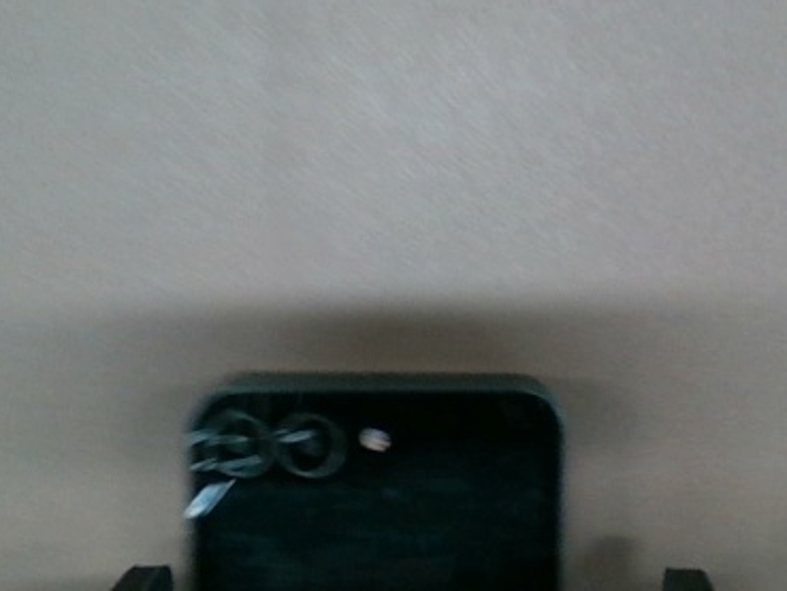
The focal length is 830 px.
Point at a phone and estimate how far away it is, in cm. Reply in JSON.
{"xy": [372, 513], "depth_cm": 14.6}
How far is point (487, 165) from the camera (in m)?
0.168
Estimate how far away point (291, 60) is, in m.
0.165
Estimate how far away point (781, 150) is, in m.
0.171
